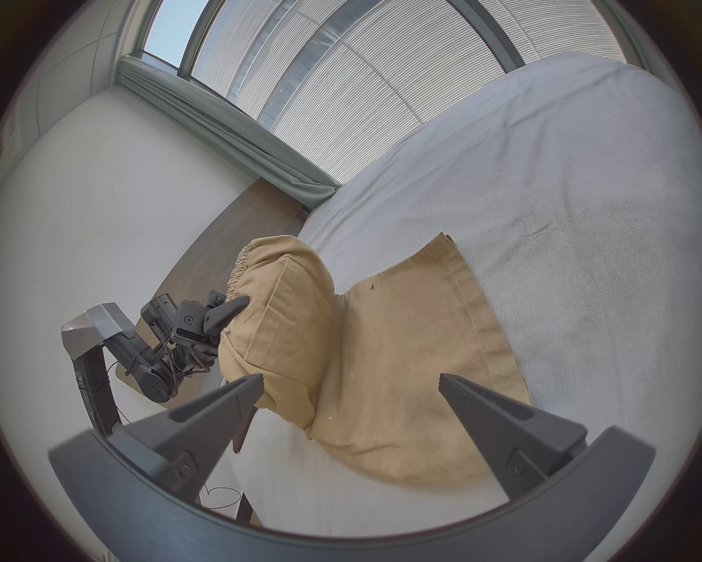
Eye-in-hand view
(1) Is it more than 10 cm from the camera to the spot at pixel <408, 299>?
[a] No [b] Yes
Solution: [b]
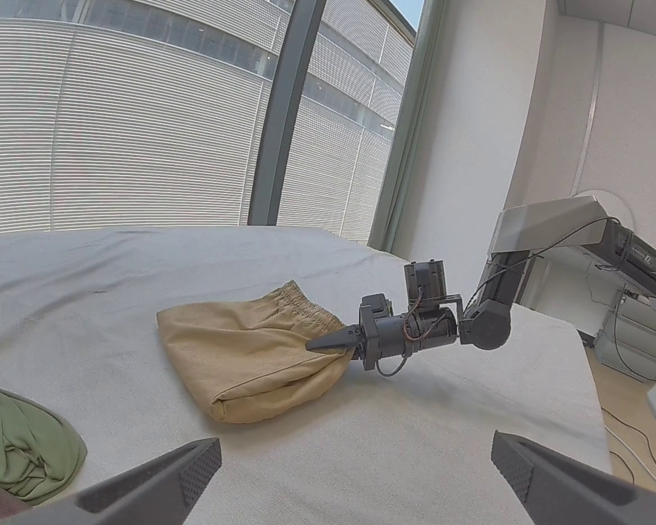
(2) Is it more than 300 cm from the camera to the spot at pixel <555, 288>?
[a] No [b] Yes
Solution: [a]
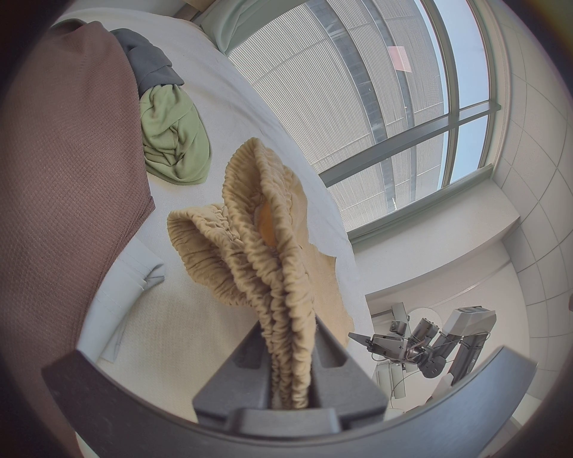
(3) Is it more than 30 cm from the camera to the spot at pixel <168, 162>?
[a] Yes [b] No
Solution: [b]
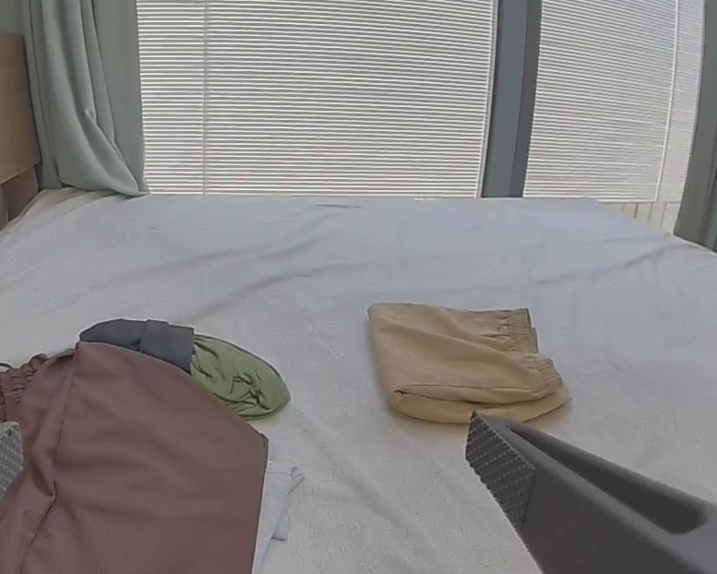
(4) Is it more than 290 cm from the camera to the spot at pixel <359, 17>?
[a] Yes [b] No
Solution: [b]
